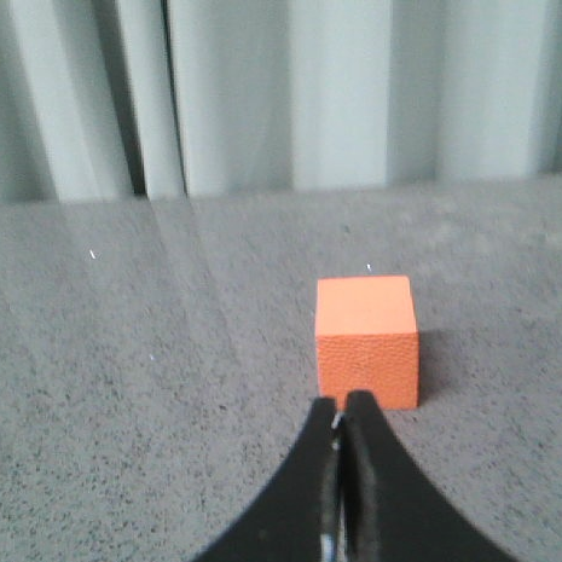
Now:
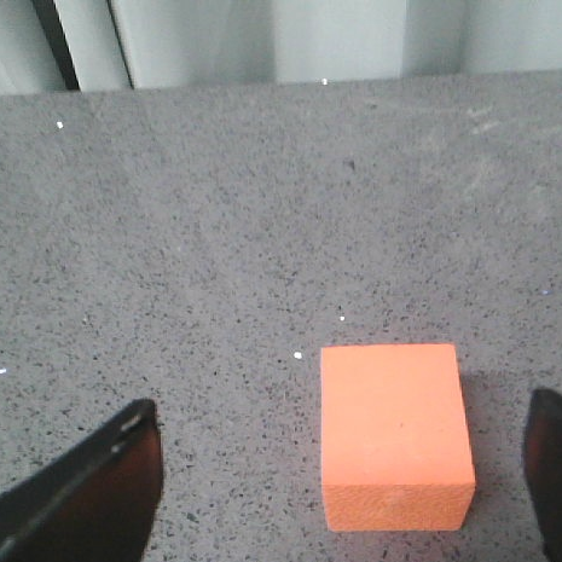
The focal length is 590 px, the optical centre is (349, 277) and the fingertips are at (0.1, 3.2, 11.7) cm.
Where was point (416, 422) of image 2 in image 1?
[379, 308]
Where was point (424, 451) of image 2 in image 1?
[384, 319]
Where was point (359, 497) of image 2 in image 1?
[341, 353]
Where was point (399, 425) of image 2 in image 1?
[368, 310]
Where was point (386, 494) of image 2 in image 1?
[359, 350]
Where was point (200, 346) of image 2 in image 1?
[230, 321]
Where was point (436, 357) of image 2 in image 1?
[393, 281]
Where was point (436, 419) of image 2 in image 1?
[392, 306]
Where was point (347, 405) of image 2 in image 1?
[332, 302]
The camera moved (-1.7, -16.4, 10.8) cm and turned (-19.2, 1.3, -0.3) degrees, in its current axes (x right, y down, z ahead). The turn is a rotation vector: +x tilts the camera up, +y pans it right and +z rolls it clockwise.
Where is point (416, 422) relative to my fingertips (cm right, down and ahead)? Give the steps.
Same point in image 1: (379, 308)
Lens distortion: small
Without the rotation = (379, 308) rotated by (19.2, -1.3, 0.3) degrees = (367, 106)
Shift in y = 106 − 422 = -316 px
Pixels from centre = 106 − 277 = -171 px
Depth = (focal length × move down − pixels from centre × move ahead) ÷ shift = (590 × (-16.4) − (-171) × 10.8) ÷ (-316) = (-9676 − (-1846.8)) ÷ (-316) = -7829.2 ÷ (-316) = 24.8 cm
Right of the camera = (x − centre x) × depth ÷ focal length = (416 − 349) × 24.8 ÷ 590 = 2.8 cm
Down from the camera = (y − centre y) × depth ÷ focal length = (422 − 277) × 24.8 ÷ 590 = 6.1 cm
Offset = (right, down, depth) − fingertips = (2.8, 6.1, 24.8) − (0.1, 3.2, 11.7) = (2.7, 2.9, 13.1) cm
If I closed now, would that point be between the fingertips? no
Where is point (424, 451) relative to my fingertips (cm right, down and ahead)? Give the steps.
Same point in image 1: (384, 319)
Lens distortion: small
Without the rotation = (384, 319) rotated by (19.2, -1.3, 0.3) degrees = (372, 118)
Shift in y = 118 − 451 = -333 px
Pixels from centre = 118 − 277 = -159 px
Depth = (focal length × move down − pixels from centre × move ahead) ÷ shift = (590 × (-16.4) − (-159) × 10.8) ÷ (-333) = (-9676 − (-1717.2)) ÷ (-333) = -7958.8 ÷ (-333) = 23.9 cm
Right of the camera = (x − centre x) × depth ÷ focal length = (424 − 349) × 23.9 ÷ 590 = 3.0 cm
Down from the camera = (y − centre y) × depth ÷ focal length = (451 − 277) × 23.9 ÷ 590 = 7.0 cm
Offset = (right, down, depth) − fingertips = (3.0, 7.0, 23.9) − (0.1, 3.2, 11.7) = (2.9, 3.8, 12.2) cm
If I closed now, would that point be between the fingertips? no
